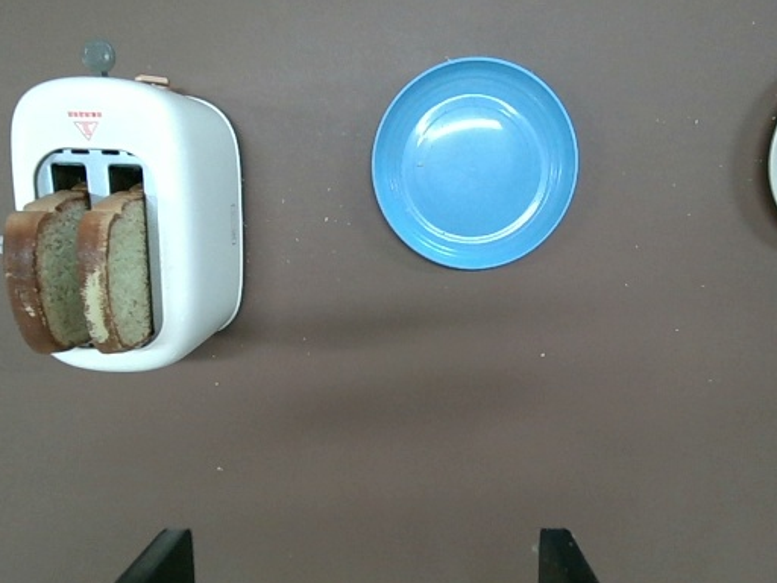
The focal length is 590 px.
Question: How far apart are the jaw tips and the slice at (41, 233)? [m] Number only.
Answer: 0.331

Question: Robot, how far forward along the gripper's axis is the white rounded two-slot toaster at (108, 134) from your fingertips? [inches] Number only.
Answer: 10.7

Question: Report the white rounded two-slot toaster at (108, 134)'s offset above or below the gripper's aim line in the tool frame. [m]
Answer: up by 0.172

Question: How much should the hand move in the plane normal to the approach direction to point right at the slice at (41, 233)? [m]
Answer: left by 0.225; up by 0.099

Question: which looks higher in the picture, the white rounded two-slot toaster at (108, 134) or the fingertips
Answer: the white rounded two-slot toaster at (108, 134)

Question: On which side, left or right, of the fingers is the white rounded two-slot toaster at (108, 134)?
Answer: left

